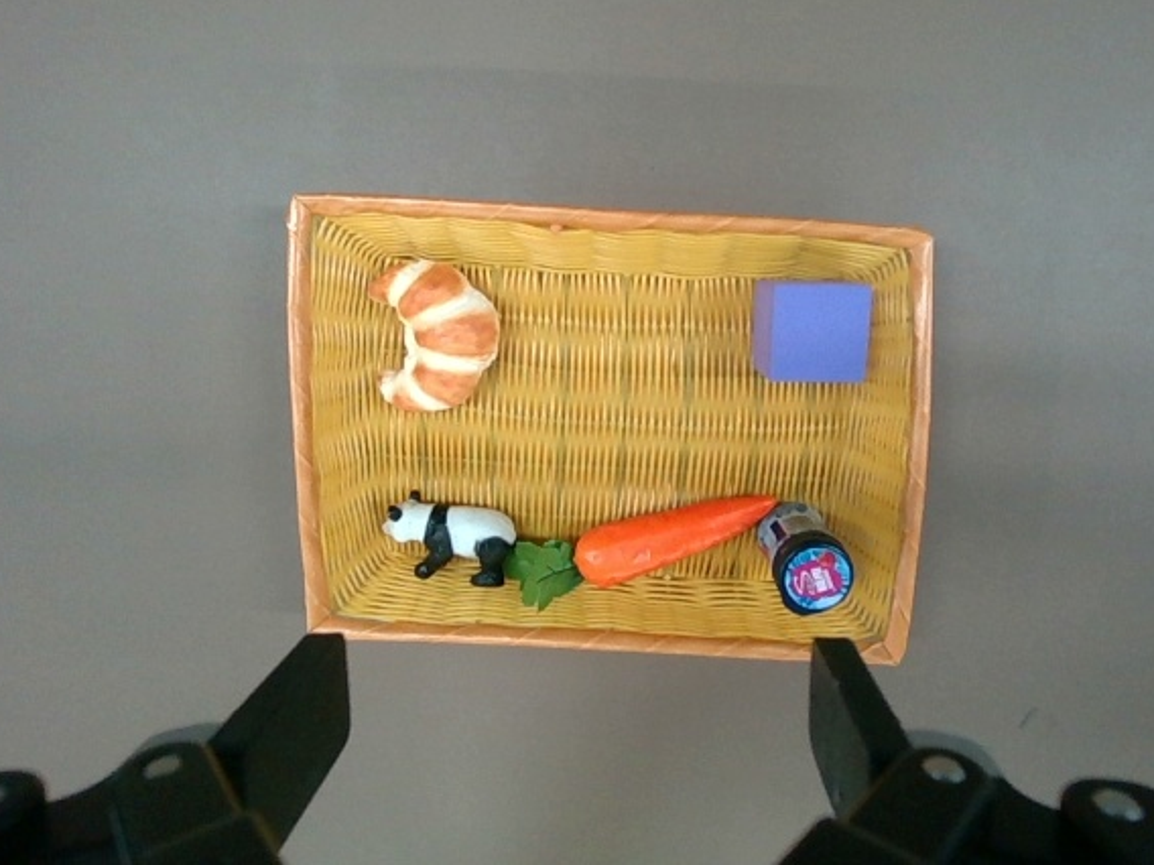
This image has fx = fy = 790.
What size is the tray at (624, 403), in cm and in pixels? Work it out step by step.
Real span ≈ 39.6 cm
Opposite edges: (294, 413), (927, 445)
Span in the image = √((927 - 294)² + (445 - 413)²) = 634 px
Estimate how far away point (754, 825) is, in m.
0.606
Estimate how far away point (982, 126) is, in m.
0.535
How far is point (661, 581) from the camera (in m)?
0.563
